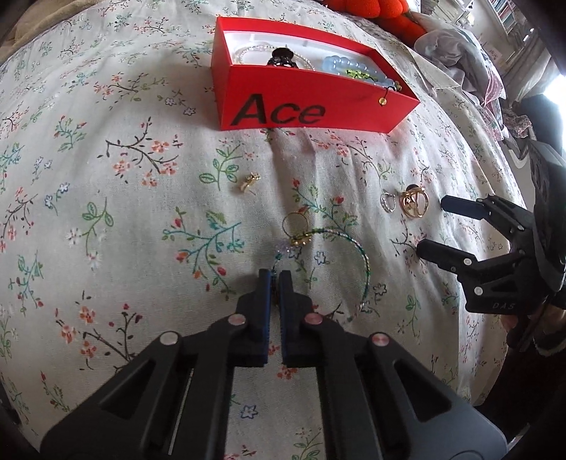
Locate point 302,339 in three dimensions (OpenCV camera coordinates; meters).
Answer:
(0.010, 0.042, 0.070)

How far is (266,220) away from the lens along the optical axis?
129 millimetres

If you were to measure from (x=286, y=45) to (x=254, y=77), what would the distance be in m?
0.10

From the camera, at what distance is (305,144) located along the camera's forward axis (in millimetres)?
155

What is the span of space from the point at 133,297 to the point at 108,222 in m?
0.04

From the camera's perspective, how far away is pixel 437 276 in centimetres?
14.0

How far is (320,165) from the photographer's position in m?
0.15

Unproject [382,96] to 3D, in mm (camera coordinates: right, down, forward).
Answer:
(87, -101, 137)

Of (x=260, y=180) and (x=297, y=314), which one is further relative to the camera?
(x=260, y=180)

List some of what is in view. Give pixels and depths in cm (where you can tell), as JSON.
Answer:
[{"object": "thin green beaded bracelet", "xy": [357, 247]}, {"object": "red box", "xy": [301, 109], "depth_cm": 14.2}, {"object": "thin gold ring", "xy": [296, 230]}, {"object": "small gold earring", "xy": [249, 182], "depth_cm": 13.5}]

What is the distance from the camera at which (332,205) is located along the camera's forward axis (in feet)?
0.47

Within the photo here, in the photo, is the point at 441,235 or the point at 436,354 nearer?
the point at 436,354

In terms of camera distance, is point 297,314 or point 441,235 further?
point 441,235

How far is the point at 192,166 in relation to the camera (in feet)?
0.41

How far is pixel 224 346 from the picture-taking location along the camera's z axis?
63 millimetres

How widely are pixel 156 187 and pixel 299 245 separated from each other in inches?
3.63

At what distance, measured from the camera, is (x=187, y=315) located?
3.79 inches

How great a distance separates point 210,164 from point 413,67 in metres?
0.57
